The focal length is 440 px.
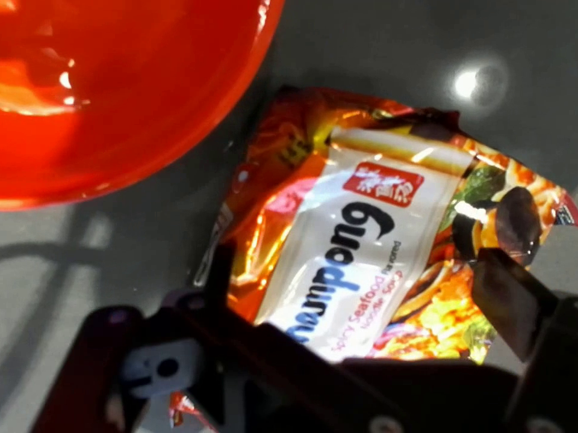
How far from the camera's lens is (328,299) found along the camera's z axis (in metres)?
0.165

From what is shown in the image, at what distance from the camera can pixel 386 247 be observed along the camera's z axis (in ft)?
0.524

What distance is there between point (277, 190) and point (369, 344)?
0.081 meters

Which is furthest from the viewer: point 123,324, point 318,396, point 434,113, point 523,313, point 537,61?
point 537,61

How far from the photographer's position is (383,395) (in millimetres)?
77

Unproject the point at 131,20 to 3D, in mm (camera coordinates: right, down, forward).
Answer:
(-53, -67, 149)

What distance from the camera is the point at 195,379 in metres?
0.115

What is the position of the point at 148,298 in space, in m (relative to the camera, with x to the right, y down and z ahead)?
(-0.059, 0.035, 0.185)

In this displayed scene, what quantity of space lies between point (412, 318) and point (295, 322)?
4.9 centimetres

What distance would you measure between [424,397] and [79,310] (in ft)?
0.472

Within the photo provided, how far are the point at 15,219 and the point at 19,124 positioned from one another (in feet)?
0.123

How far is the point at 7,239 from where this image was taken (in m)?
0.162

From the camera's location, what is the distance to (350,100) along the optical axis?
150 millimetres

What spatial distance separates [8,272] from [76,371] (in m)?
0.103

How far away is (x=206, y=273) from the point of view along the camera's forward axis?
170 millimetres

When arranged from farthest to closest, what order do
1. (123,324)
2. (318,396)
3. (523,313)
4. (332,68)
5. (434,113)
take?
1. (332,68)
2. (434,113)
3. (523,313)
4. (123,324)
5. (318,396)

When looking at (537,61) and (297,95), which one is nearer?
(297,95)

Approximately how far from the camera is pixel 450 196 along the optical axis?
15.9 centimetres

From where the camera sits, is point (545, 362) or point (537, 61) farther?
point (537, 61)

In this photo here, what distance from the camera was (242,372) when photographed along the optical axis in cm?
8.9

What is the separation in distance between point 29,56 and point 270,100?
84mm

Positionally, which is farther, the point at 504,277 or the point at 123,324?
the point at 504,277

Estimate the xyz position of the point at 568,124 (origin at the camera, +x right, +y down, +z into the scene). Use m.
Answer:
(0.138, -0.045, 0.222)
